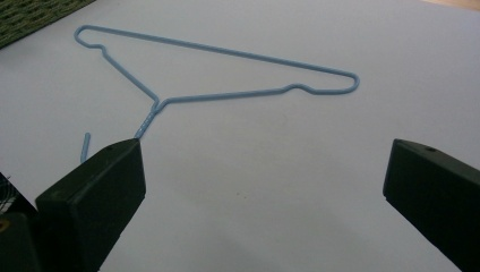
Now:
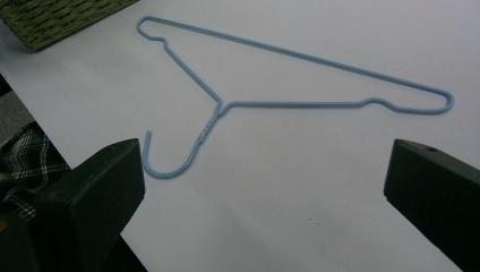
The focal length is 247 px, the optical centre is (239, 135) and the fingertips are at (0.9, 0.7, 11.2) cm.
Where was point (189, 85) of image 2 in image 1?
[127, 87]
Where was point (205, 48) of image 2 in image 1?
[143, 52]
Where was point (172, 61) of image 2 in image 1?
[111, 66]
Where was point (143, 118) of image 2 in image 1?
[82, 121]
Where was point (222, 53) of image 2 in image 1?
[159, 56]
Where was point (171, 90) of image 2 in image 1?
[110, 93]
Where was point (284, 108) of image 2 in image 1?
[216, 100]
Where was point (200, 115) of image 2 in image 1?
[138, 113]
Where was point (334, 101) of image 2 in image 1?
[260, 89]
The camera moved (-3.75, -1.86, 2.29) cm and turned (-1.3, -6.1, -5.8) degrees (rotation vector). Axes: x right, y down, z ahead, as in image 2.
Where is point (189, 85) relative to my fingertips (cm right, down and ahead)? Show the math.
Match in image 1: (127, 87)
Lens distortion: small
With the camera's turn undone = (127, 87) rotated by (1.3, 6.1, 5.8) degrees = (162, 74)
Shift in x = 162 - 189 = -27 px
Pixels from centre = 162 - 239 = -77 px
Depth = (focal length * move right - pixels from centre * move ahead) / shift = (247 * (-3.75) - (-77) * 2.29) / (-27) = (-926.25 - (-176.33)) / (-27) = -749.92 / (-27) = 27.8 cm
Right of the camera = (x - centre x) * depth / focal length = (189 - 239) * 27.8 / 247 = -5.6 cm
Down from the camera = (y - centre y) * depth / focal length = (85 - 135) * 27.8 / 247 = -5.6 cm
From the fingertips = (right, down, depth) - fingertips = (-5.6, -5.6, 27.8) - (0.9, 0.7, 11.2) = (-6.5, -6.3, 16.6) cm
Is that point where the fingertips would close? no
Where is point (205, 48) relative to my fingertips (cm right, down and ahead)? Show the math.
Match in image 1: (143, 52)
Lens distortion: small
With the camera's turn undone = (143, 52) rotated by (1.3, 6.1, 5.8) degrees = (180, 41)
Shift in x = 180 - 205 = -25 px
Pixels from centre = 180 - 239 = -59 px
Depth = (focal length * move right - pixels from centre * move ahead) / shift = (247 * (-3.75) - (-59) * 2.29) / (-25) = (-926.25 - (-135.11)) / (-25) = -791.14 / (-25) = 31.6 cm
Right of the camera = (x - centre x) * depth / focal length = (205 - 239) * 31.6 / 247 = -4.3 cm
Down from the camera = (y - centre y) * depth / focal length = (48 - 135) * 31.6 / 247 = -11.1 cm
From the fingertips = (right, down, depth) - fingertips = (-4.3, -11.1, 31.6) - (0.9, 0.7, 11.2) = (-5.2, -11.8, 20.4) cm
Is that point where the fingertips would close? no
